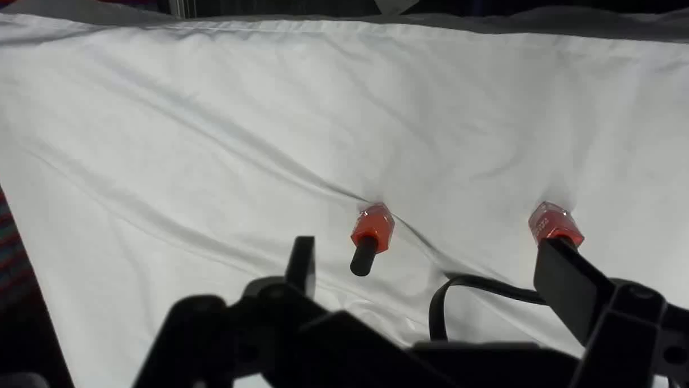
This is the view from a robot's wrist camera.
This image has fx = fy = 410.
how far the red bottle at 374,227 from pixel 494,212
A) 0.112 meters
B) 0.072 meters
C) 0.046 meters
A) 0.112 meters
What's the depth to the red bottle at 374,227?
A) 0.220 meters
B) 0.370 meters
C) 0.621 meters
B) 0.370 meters
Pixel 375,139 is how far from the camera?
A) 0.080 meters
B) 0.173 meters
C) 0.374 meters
C) 0.374 meters
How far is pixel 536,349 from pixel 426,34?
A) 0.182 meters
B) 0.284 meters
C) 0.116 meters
B) 0.284 meters
